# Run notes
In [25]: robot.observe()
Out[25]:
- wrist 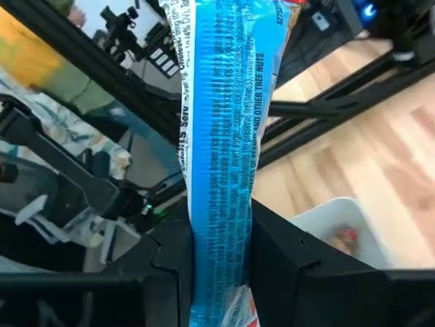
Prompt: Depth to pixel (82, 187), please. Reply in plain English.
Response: Pixel (82, 187) sits about 0.59 m away.

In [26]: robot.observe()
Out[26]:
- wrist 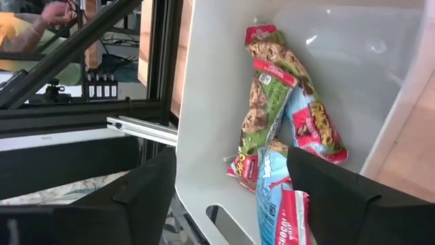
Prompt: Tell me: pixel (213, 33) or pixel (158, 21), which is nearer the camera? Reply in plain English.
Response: Pixel (213, 33) is closest.

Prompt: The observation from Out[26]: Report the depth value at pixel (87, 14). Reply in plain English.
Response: 1.08 m.

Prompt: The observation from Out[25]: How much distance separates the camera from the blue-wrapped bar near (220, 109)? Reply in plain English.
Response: 0.07 m from the camera.

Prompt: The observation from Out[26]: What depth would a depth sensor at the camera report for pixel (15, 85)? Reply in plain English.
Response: Looks like 0.27 m.

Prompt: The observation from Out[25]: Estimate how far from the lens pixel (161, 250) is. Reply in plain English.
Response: Somewhere near 0.07 m.

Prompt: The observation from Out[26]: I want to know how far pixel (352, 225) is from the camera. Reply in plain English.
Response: Pixel (352, 225) sits about 0.06 m away.

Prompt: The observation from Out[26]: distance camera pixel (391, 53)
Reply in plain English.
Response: Its depth is about 0.13 m.

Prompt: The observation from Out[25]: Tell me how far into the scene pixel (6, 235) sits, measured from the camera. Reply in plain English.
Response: Pixel (6, 235) sits about 1.92 m away.

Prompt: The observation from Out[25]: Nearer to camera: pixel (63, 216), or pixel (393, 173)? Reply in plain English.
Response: The closer one is pixel (393, 173).

